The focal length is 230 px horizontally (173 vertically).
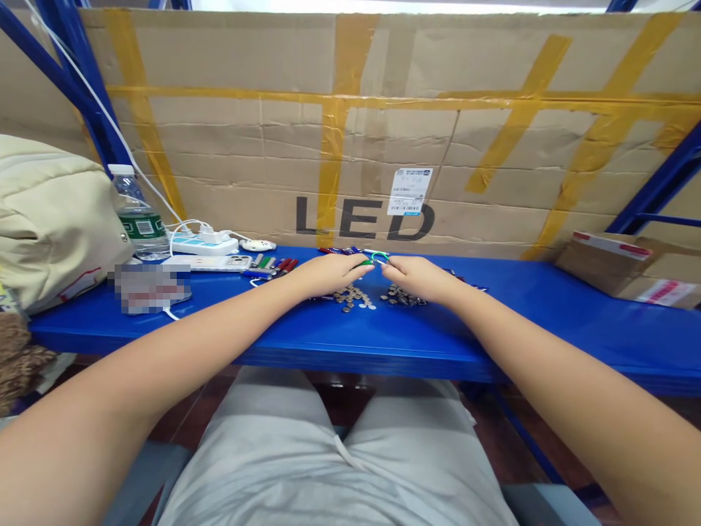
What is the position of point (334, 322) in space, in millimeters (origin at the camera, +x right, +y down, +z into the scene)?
(-23, 106, 309)

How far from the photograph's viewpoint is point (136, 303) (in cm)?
29.4

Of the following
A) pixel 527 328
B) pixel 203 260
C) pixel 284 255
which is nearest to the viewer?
pixel 527 328

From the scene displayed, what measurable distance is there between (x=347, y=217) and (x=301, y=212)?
112mm

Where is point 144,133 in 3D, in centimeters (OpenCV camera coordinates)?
(-41.8, -34.9, 42.0)

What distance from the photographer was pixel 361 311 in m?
0.336

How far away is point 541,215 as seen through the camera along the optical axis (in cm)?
59.2

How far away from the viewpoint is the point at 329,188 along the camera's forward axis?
1.698 ft

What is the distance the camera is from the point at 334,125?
44.2cm

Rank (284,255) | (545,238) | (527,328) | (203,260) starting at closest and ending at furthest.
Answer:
1. (527,328)
2. (203,260)
3. (284,255)
4. (545,238)

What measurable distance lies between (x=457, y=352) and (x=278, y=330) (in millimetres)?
236

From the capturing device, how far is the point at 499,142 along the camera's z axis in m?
0.474

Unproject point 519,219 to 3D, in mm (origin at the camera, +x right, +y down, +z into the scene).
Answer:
(389, -133, 594)

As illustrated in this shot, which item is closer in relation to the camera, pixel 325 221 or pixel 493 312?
pixel 493 312

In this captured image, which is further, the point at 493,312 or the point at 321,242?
the point at 321,242

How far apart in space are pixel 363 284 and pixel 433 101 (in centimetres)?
45.2

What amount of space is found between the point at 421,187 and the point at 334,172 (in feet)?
0.640

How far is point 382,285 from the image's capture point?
0.410m

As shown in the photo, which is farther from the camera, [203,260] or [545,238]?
[545,238]

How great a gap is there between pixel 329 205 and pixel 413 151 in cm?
21.8

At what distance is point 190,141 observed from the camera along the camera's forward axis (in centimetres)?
44.0

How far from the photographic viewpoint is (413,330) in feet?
1.096

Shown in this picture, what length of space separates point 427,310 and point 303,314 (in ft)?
0.634
